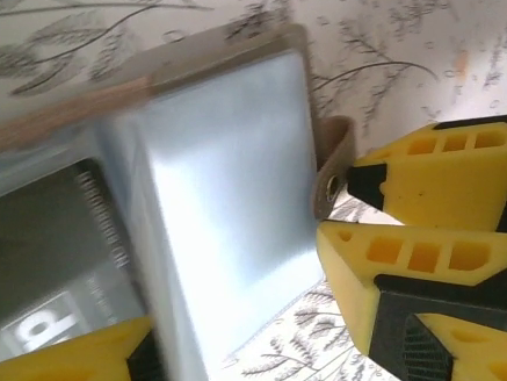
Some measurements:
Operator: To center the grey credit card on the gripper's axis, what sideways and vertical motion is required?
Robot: left 60 millimetres; up 6 millimetres
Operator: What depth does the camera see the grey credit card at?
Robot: 103 millimetres
